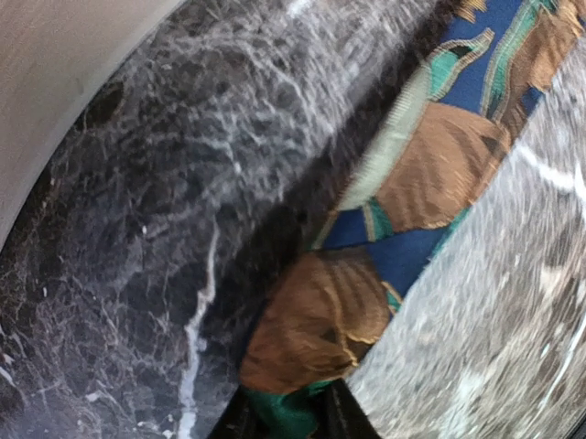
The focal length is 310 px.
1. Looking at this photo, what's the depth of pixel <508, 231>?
I'd estimate 8.8 cm.
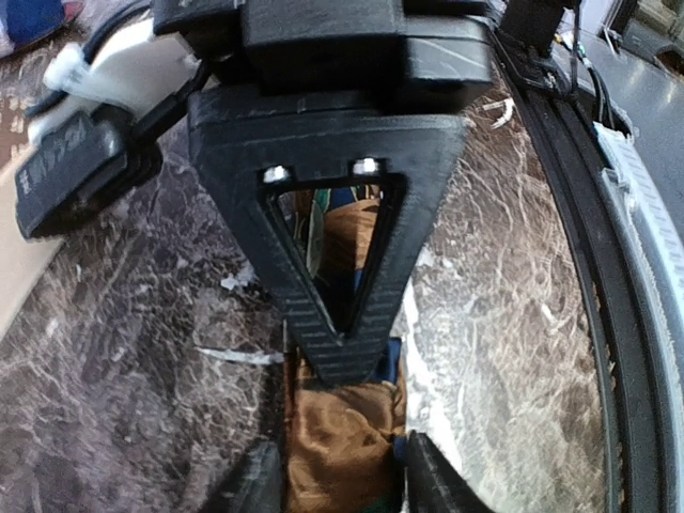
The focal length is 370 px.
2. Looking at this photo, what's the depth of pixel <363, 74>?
I'd estimate 7.0 cm.
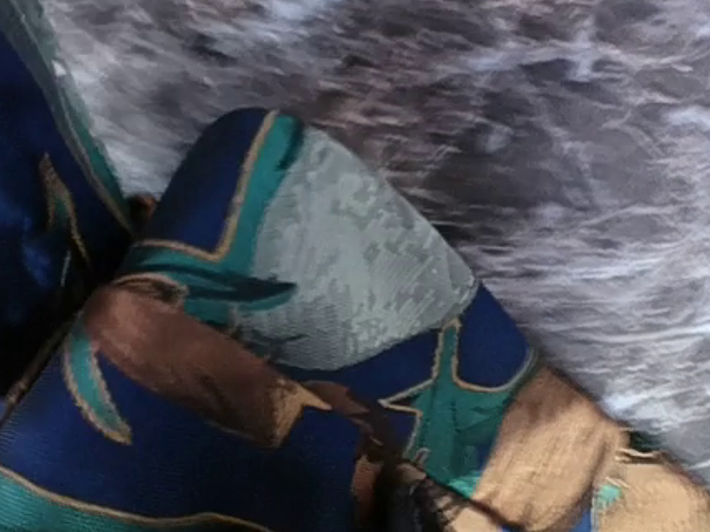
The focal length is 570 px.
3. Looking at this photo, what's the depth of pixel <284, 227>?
I'd estimate 9.6 cm.
